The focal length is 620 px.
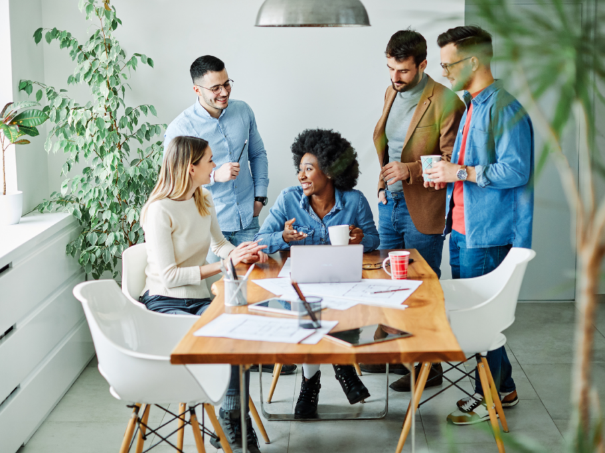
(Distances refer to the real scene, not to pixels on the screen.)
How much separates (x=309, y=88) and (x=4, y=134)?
1.92m

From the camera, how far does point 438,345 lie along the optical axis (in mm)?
1747

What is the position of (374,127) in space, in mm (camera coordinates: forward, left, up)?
(3794, -439, 606)

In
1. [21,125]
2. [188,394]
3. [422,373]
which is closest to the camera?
[188,394]

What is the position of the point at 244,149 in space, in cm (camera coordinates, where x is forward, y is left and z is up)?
(365, 34, 45)

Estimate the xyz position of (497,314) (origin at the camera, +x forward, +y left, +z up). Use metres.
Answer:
(2.48, -0.78, -0.35)

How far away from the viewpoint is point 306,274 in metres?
2.38

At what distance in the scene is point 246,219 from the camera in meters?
3.64

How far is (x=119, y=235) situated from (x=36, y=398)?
3.22 feet

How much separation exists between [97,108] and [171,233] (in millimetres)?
1182

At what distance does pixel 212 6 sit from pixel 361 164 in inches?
56.5

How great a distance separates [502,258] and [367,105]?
5.50ft

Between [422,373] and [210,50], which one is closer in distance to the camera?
[422,373]

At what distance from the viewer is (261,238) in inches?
117

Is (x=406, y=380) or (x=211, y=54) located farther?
(x=211, y=54)

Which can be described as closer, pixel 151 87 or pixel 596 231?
pixel 596 231

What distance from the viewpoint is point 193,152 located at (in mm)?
2780

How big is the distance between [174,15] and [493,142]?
143 inches

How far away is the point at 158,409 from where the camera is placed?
314 centimetres

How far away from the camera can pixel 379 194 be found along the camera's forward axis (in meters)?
3.37

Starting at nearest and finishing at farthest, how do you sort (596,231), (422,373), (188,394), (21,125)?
(596,231) < (188,394) < (422,373) < (21,125)

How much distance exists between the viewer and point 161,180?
111 inches

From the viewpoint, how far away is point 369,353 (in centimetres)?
170
